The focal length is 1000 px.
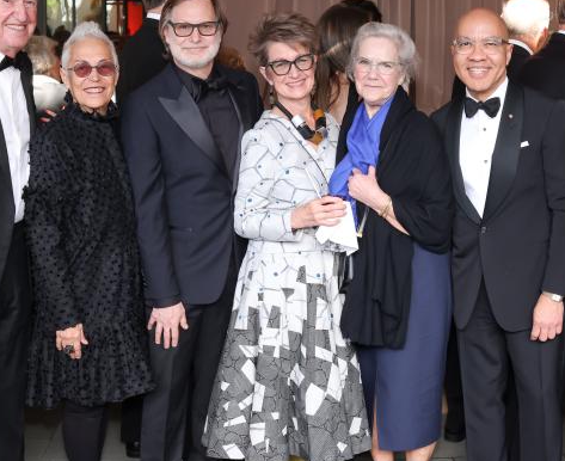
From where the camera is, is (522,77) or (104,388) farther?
(522,77)

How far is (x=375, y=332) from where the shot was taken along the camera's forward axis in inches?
130

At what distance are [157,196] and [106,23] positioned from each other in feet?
27.5

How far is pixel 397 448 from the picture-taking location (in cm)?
348

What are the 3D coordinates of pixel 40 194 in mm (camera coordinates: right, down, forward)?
(-743, -112, 3087)

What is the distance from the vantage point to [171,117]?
3286mm

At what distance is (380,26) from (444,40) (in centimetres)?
217

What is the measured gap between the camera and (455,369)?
4420mm

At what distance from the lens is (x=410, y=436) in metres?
3.45

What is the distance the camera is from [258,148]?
10.8 feet

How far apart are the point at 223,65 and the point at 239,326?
1.05 meters

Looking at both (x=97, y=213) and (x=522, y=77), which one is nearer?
(x=97, y=213)

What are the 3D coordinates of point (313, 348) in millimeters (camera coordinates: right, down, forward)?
(104, 394, 3349)

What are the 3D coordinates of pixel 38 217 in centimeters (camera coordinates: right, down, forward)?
(-75, -4, 310)

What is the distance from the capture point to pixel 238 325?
3.39 meters

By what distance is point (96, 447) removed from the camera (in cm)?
338

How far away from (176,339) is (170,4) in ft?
3.68

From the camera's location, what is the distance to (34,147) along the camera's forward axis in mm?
3122

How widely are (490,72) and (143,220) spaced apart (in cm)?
122

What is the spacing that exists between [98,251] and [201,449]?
2.93 feet
